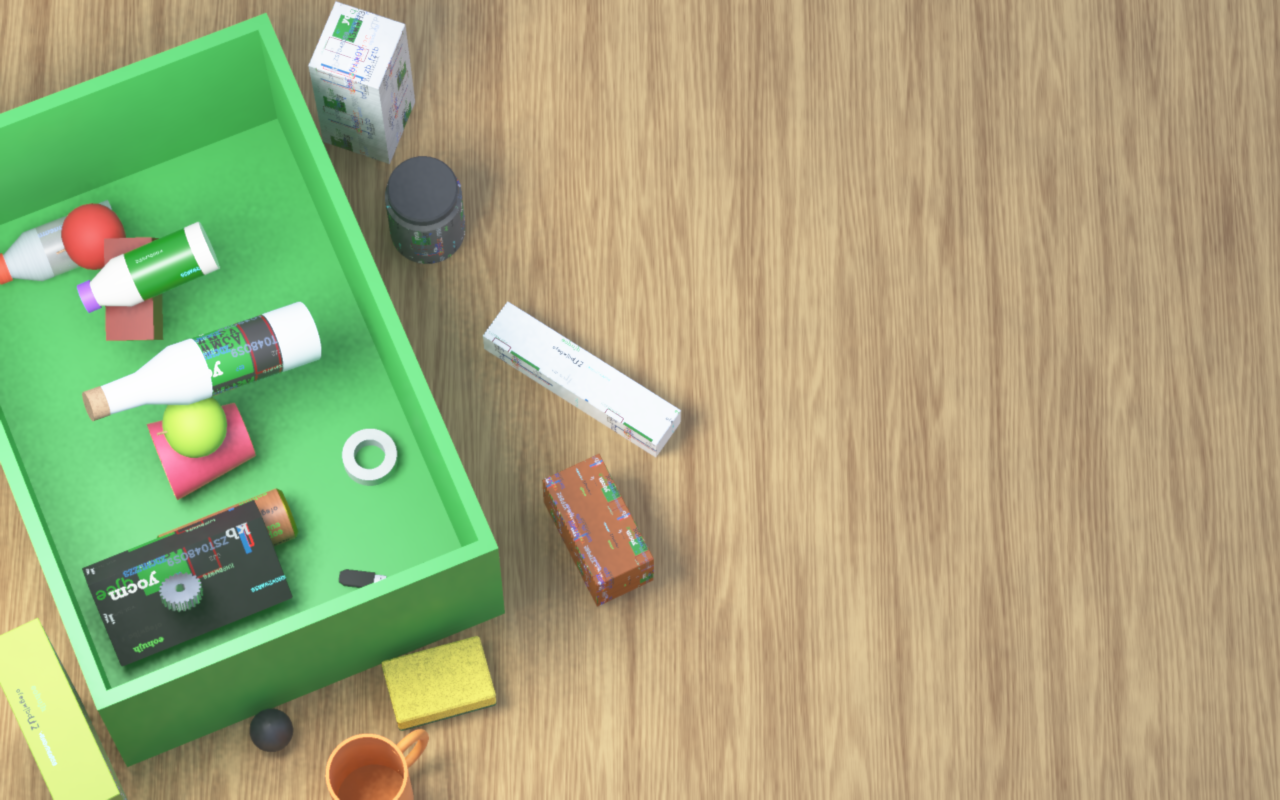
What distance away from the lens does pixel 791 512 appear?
12.293ft

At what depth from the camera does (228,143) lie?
3.874 m

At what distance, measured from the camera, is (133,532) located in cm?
373.3

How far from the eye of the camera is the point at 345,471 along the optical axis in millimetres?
3756

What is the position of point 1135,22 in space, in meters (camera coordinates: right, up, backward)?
(0.521, 0.397, -3.929)

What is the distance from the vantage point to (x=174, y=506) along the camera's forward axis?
12.279ft

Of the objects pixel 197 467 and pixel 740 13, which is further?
pixel 740 13

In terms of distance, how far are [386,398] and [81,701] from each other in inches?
17.15

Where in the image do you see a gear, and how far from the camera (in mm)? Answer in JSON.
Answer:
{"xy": [181, 592], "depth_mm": 3608}

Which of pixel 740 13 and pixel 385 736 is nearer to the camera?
pixel 385 736

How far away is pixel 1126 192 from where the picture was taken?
3.864 metres

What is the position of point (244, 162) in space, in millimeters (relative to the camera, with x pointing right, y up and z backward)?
(-409, 246, -3867)

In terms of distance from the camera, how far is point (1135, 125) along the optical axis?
388.9cm

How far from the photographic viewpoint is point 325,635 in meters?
3.530

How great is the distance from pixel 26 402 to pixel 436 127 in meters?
0.510

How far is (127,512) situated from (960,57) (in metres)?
0.986

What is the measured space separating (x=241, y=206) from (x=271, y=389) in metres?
0.204
